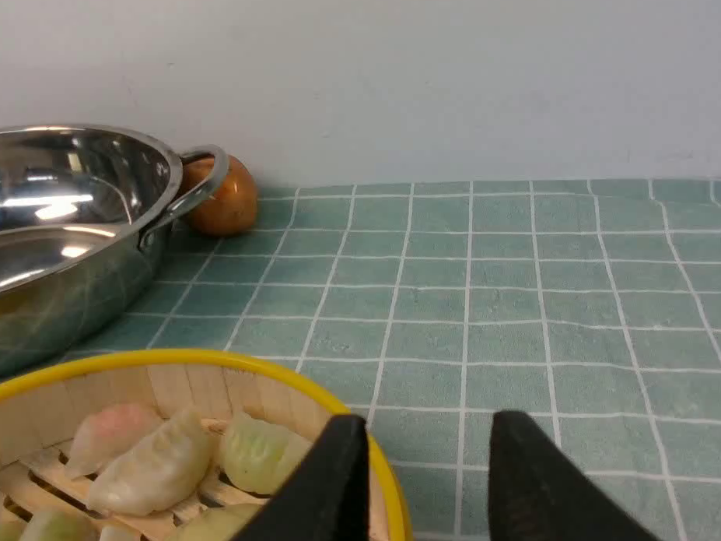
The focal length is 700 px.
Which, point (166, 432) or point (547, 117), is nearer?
point (166, 432)

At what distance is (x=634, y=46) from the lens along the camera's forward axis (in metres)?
0.490

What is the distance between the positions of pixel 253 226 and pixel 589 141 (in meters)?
0.269

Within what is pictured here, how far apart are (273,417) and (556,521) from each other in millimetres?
249

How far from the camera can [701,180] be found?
0.538 metres

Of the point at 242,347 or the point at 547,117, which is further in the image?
the point at 547,117

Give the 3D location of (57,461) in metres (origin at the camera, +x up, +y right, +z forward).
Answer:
(-0.089, -0.139, 0.336)

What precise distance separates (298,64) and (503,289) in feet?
0.793

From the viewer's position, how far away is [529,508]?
0.087 m

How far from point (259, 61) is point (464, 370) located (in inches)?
12.12

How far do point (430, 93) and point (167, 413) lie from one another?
1.038 feet

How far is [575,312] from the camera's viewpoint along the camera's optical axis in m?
0.406

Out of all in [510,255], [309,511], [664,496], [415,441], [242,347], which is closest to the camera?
[309,511]

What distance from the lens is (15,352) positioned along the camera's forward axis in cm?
39.8

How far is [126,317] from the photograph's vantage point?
466 millimetres

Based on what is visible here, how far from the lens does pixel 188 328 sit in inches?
17.58

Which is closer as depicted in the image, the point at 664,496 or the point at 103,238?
the point at 664,496

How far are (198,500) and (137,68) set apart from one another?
388mm

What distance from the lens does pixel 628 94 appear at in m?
0.510

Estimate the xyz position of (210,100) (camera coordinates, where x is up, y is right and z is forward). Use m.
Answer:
(0.136, -0.120, 0.577)

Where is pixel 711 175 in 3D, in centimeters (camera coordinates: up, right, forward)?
(7.3, 27.0, 53.2)

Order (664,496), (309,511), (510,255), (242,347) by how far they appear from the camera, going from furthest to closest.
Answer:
(510,255)
(242,347)
(664,496)
(309,511)

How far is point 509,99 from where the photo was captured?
1.734 ft
